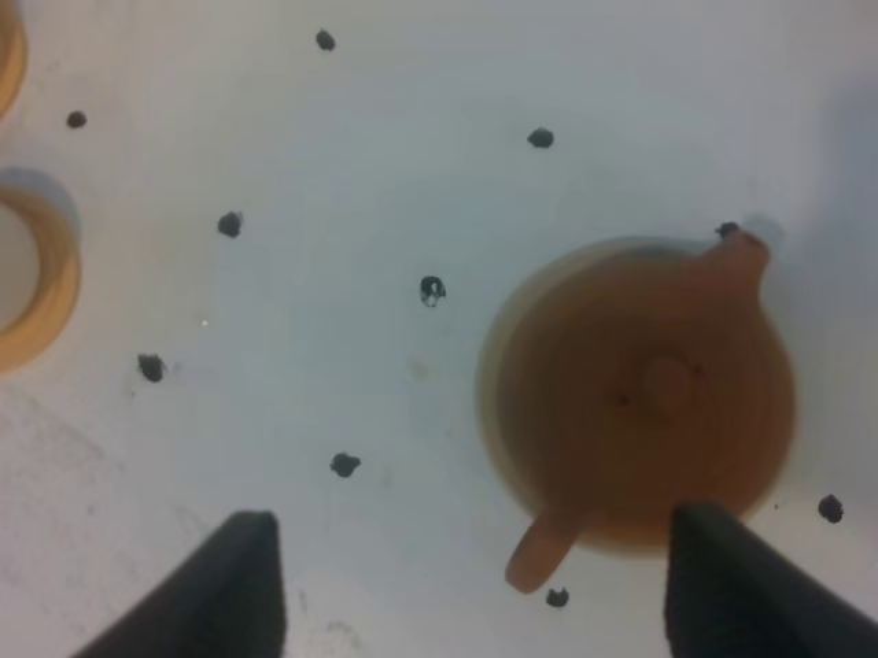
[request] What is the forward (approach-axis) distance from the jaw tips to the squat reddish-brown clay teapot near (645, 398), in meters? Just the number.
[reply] 0.102
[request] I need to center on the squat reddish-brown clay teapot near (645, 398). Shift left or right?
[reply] right
